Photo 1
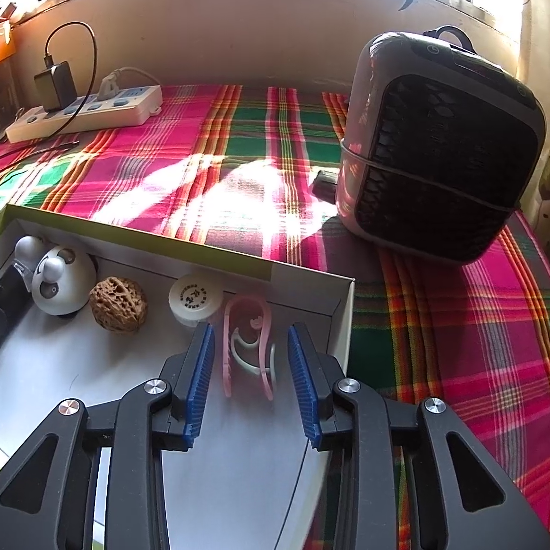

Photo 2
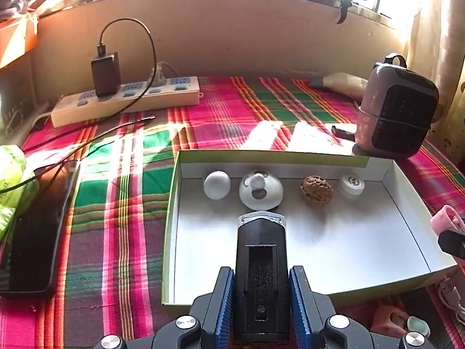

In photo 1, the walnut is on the left.
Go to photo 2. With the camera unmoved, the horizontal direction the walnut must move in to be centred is left.
